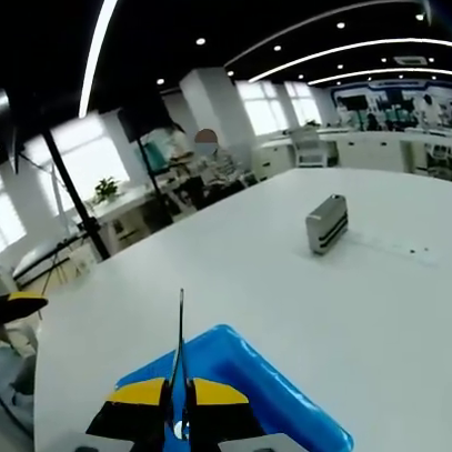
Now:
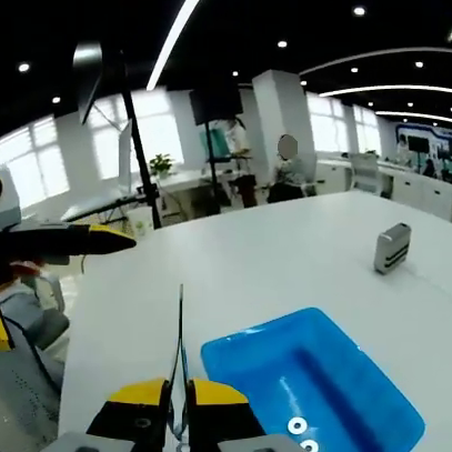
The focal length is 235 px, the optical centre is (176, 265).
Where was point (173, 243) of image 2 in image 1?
[119, 271]
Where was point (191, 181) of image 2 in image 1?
[137, 199]
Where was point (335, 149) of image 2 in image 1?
[275, 129]
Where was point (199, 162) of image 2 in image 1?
[142, 177]
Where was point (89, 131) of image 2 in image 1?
[32, 171]
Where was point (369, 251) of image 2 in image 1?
[302, 234]
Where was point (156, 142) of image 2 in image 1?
[96, 168]
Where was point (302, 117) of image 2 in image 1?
[236, 107]
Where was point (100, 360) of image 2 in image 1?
[59, 403]
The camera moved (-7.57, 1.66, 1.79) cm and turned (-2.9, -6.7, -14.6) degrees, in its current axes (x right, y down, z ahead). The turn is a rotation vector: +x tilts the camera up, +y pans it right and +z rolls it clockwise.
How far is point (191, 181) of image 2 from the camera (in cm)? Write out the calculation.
Match in image 1: (137, 199)
Lens distortion: small
Without the rotation = (137, 199) rotated by (2.9, 6.7, 14.6) degrees = (184, 182)
Disparity in x = 184 - 191 = -7 px, too small to triangulate
Depth ~ 199.8 cm
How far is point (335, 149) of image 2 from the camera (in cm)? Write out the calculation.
Match in image 1: (275, 129)
Lens distortion: too large to triangulate
Depth ~ 403.6 cm
